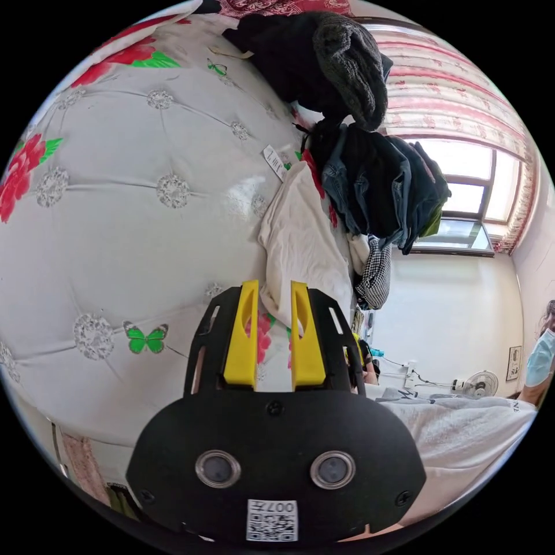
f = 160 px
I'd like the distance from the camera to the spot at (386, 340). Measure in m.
1.552 metres
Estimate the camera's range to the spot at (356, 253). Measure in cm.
64.3 centimetres
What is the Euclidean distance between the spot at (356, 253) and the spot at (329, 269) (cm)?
30.5 centimetres
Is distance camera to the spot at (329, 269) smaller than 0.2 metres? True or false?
false
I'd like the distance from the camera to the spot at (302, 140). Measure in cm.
31.4 centimetres
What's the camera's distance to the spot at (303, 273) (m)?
0.311 metres
